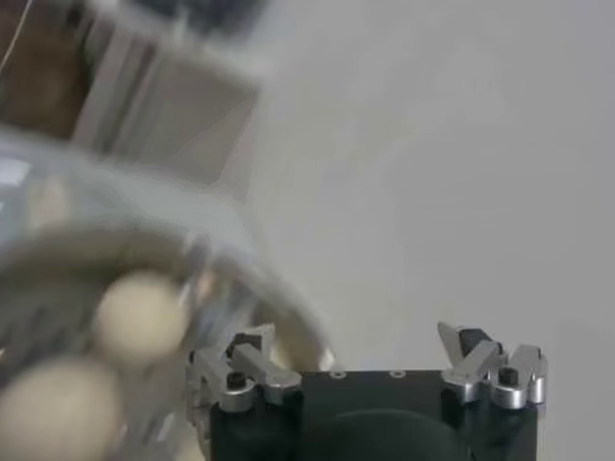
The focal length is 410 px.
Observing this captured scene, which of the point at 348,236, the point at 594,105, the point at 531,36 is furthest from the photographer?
the point at 348,236

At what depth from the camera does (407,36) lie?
651 millimetres

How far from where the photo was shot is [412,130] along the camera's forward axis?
2.011 ft

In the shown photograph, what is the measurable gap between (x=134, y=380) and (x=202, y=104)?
0.876m

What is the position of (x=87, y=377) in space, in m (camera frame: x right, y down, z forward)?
(-0.146, 0.098, 0.282)

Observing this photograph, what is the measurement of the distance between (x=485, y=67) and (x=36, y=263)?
550 millimetres

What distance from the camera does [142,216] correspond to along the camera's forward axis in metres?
0.716

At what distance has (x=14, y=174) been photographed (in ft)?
2.072

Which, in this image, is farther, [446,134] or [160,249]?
[446,134]

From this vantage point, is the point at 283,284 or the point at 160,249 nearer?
the point at 160,249

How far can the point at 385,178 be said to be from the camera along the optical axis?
637 mm

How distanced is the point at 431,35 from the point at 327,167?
0.267 metres

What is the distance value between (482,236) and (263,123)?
57.3cm

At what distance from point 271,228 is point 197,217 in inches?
5.59

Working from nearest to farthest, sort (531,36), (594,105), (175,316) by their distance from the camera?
(175,316), (594,105), (531,36)

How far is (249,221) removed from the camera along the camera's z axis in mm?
881

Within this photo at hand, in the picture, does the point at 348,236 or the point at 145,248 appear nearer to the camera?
the point at 145,248

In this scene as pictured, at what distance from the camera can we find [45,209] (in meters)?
0.574

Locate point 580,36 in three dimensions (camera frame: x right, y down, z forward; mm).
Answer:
(316, -224, 455)

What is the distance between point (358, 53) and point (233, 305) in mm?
522

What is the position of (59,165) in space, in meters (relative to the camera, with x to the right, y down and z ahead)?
(-0.397, -0.103, 0.693)

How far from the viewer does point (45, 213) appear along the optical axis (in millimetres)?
564

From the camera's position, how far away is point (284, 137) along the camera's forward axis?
852 mm
